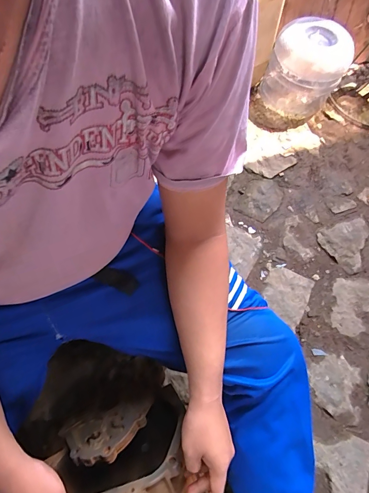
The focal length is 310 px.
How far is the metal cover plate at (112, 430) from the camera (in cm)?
58.2
